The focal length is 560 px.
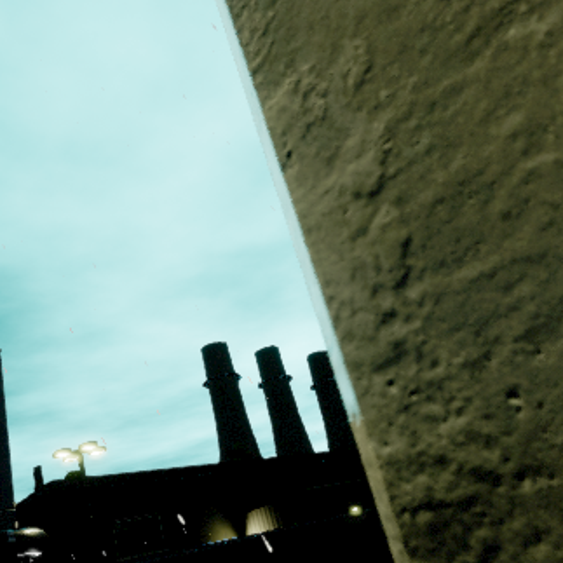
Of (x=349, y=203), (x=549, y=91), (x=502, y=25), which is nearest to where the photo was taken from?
(x=549, y=91)

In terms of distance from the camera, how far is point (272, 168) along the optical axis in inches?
23.5

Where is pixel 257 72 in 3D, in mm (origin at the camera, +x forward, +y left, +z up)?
(590, 25, 207)

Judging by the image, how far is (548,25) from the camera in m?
0.38

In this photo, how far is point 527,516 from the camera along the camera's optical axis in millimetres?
336

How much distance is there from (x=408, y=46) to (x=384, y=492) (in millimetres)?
347

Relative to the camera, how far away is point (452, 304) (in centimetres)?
40

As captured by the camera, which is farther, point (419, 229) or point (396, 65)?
point (396, 65)

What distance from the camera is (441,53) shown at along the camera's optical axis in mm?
436

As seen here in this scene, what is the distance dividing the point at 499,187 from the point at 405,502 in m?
0.23

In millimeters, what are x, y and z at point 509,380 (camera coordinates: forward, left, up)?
(358, -147, -66)

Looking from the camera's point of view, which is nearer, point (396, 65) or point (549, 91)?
point (549, 91)

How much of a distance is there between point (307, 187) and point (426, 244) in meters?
0.14

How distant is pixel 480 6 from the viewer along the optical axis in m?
0.42

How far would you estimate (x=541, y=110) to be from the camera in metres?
0.38

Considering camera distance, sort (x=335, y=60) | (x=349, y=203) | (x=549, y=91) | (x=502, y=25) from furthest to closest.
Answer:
(x=335, y=60) > (x=349, y=203) > (x=502, y=25) > (x=549, y=91)

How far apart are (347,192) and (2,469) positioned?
27146mm

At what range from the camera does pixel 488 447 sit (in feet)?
1.18

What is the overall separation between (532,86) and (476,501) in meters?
0.27

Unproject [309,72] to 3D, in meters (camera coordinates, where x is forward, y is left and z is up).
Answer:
(0.54, -0.03, 0.19)

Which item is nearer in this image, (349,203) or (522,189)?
(522,189)

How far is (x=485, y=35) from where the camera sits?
413 millimetres

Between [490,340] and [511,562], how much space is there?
14 centimetres
